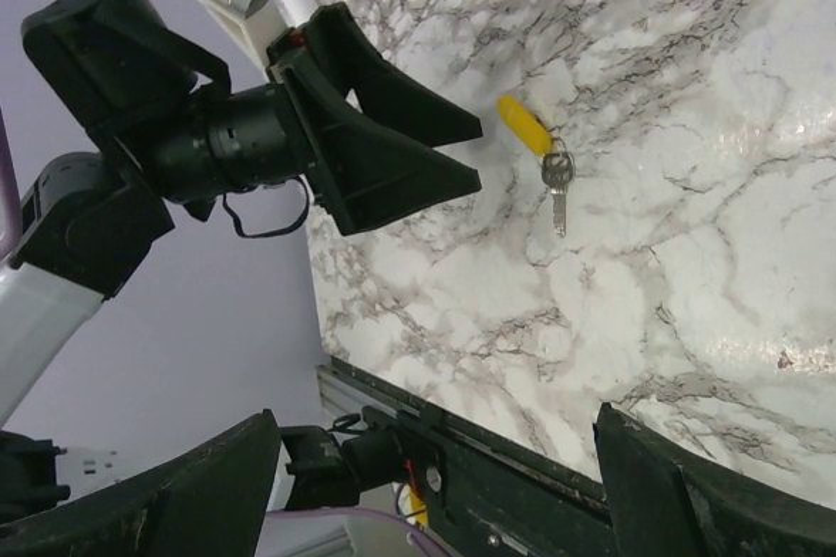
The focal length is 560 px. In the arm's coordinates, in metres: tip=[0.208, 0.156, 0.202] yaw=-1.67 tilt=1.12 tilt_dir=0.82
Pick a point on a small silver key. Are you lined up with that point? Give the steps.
Small silver key: at (558, 171)
Going straight down, the gripper lands at: (813, 319)
Gap right in the picture: about -0.166 m
Gap up in the picture: about 0.064 m
Picture right, in the arm's axes = (cos(yaw), sin(yaw)) = (cos(-1.67), sin(-1.67)) = (-0.099, -0.995)
Picture up, in the arm's axes = (-sin(yaw), cos(yaw)) = (0.995, -0.099)
Move = gap right * picture right + gap up * picture up = -0.166 * (-0.099, -0.995) + 0.064 * (0.995, -0.099) = (0.080, 0.159) m
Goal = tip + move = (0.208, 0.156) + (0.080, 0.159) = (0.288, 0.315) m
Distance to move = sqrt(0.080^2 + 0.159^2) = 0.178 m
Lined up (within 0.02 m)? 0.178 >= 0.02, so no
